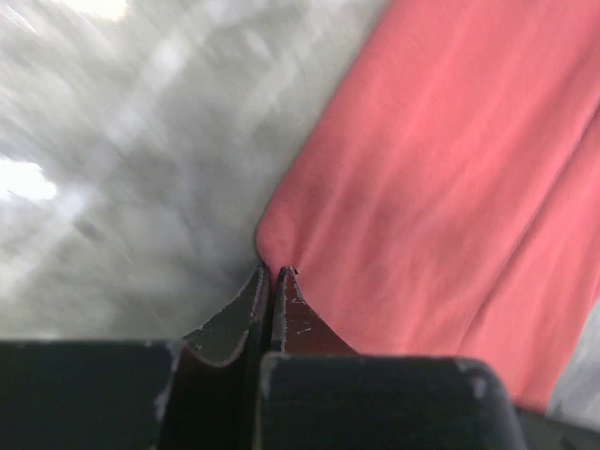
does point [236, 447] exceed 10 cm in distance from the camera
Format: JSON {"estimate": false}
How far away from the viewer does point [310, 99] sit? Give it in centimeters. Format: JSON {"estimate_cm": 13.8}
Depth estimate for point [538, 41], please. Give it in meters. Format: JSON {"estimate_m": 0.171}
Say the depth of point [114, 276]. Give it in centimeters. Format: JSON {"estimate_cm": 12.9}
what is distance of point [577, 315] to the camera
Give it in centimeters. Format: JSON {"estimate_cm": 25.8}
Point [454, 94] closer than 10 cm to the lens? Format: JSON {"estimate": false}
